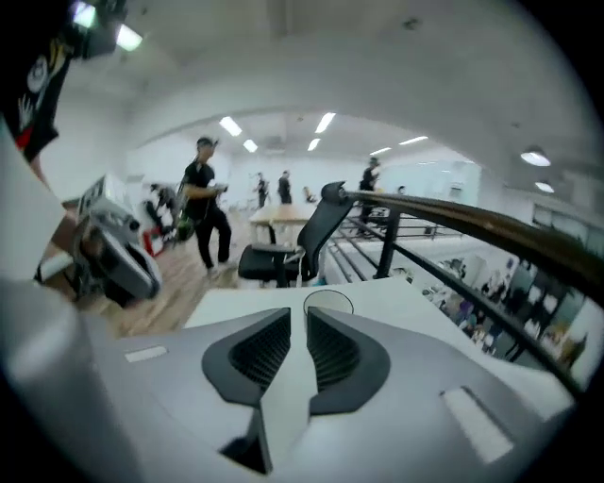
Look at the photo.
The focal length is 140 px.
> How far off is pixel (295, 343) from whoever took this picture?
23.2 centimetres from the camera.
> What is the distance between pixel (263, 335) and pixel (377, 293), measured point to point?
Looks like 36.2 centimetres.
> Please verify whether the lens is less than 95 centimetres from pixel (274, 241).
No
